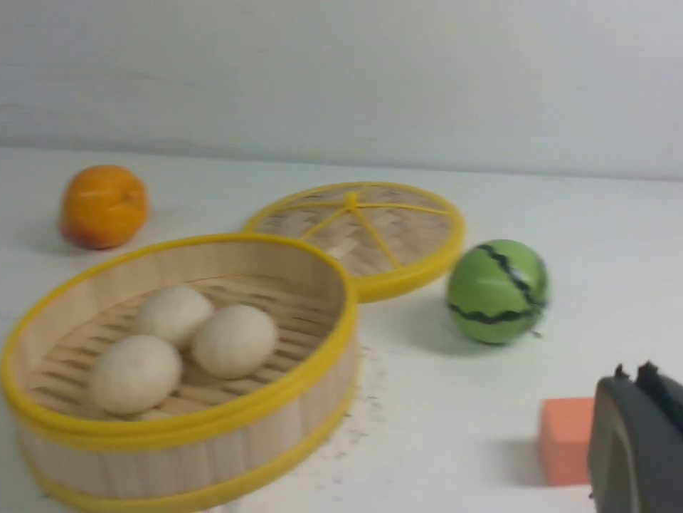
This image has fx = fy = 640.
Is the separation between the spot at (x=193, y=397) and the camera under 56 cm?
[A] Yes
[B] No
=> [A] Yes
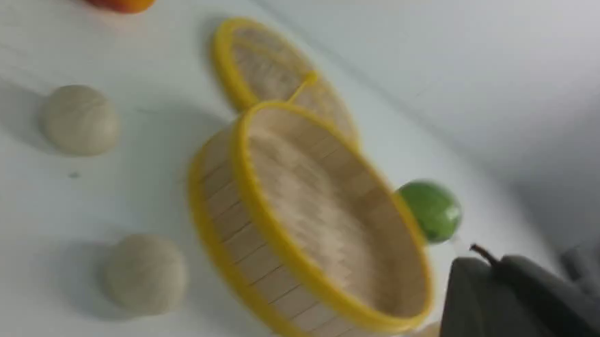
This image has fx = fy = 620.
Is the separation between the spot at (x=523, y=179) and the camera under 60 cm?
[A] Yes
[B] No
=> [B] No
